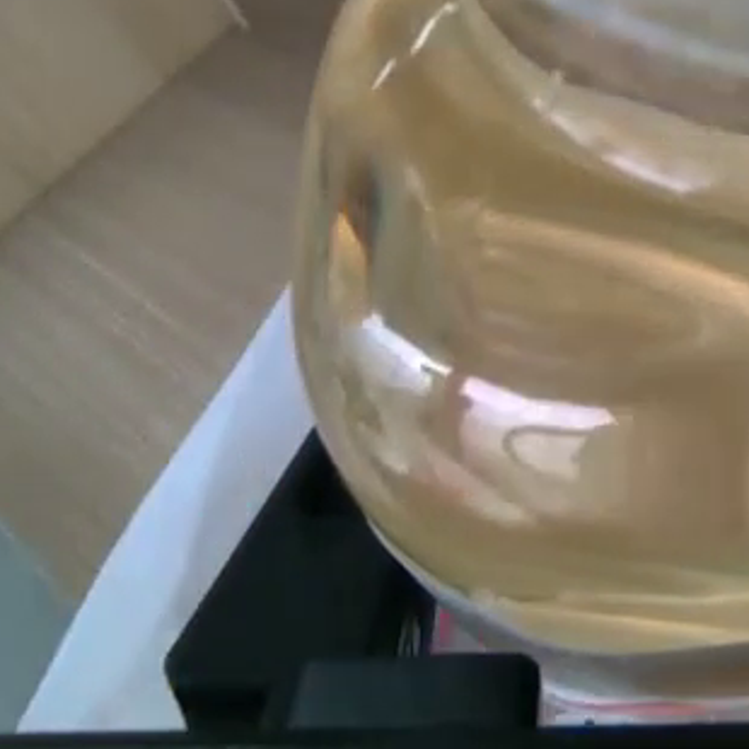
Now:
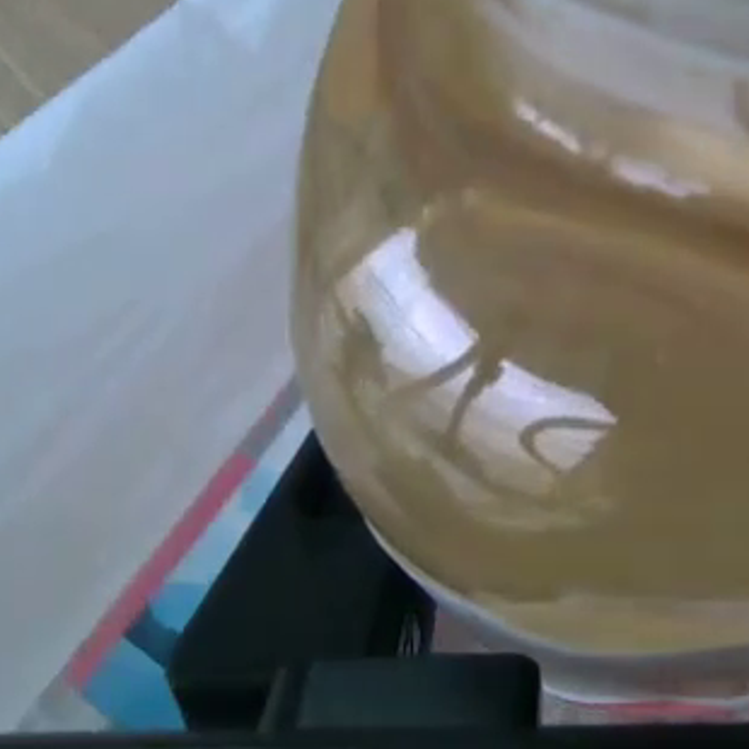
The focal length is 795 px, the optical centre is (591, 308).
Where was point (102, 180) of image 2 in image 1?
[285, 397]
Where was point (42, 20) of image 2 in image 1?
[159, 259]
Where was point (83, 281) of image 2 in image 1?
[285, 447]
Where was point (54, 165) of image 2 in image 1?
[265, 395]
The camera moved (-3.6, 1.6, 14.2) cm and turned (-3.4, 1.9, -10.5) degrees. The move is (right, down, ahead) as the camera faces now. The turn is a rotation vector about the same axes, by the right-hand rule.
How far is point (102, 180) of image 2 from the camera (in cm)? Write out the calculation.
Same point in image 1: (285, 397)
Lens distortion: small
Corrected for the turn = (285, 397) rotated by (3.4, -1.9, 10.5) degrees = (248, 290)
Parallax in x = 248 - 102 = 146 px
Pixels from centre = 248 - 591 = -343 px
Depth = (focal length * move right - pixels from centre * move ahead) / parallax = (795 * (-3.6) - (-343) * 14.2) / 146 = (-2862 - (-4870.6)) / 146 = 2008.6 / 146 = 13.8 cm
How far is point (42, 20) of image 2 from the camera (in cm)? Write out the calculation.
Same point in image 1: (159, 259)
Lens distortion: small
Corrected for the turn = (159, 259) rotated by (3.4, -1.9, 10.5) degrees = (142, 128)
Parallax in y = 128 - 20 = 108 px
Pixels from centre = 128 - 308 = -180 px
Depth = (focal length * move down - pixels from centre * move ahead) / parallax = (795 * 1.6 - (-180) * 14.2) / 108 = (1272 - (-2556)) / 108 = 3828 / 108 = 35.4 cm
